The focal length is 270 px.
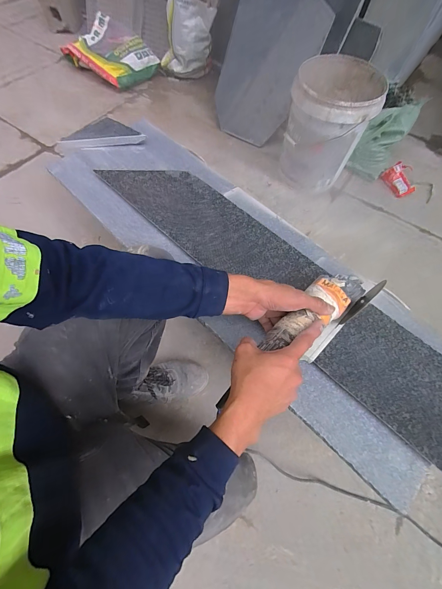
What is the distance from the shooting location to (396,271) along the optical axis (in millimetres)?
1079

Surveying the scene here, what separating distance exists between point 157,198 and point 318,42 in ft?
4.211

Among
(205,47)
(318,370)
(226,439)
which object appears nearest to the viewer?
(226,439)

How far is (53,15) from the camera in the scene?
1809mm

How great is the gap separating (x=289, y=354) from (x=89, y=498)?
0.369 metres

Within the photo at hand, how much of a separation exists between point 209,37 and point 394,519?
88.05 inches

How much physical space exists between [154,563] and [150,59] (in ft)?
6.857

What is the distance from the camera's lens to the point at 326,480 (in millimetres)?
705

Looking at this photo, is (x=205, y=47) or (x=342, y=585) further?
(x=205, y=47)

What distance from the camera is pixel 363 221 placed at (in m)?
1.158

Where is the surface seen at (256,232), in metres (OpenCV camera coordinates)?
(0.080, -0.142, 0.607)

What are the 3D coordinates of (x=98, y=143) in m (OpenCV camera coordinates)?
(-0.344, -0.424, 0.748)

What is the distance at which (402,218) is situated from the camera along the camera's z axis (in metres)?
1.179

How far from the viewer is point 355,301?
0.468m

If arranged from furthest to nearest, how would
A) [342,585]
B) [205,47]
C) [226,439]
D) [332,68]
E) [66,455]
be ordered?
[205,47] > [332,68] > [342,585] > [66,455] > [226,439]

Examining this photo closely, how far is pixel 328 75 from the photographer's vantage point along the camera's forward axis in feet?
3.390

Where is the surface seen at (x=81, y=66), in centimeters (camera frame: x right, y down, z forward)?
(-84.5, -138.7, 161.7)

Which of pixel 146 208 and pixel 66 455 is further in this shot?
pixel 146 208

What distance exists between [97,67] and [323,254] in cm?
182.5

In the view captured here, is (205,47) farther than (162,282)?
Yes

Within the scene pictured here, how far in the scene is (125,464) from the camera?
0.430m

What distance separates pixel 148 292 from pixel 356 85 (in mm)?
1253

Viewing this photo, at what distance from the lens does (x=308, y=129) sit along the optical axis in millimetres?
1018
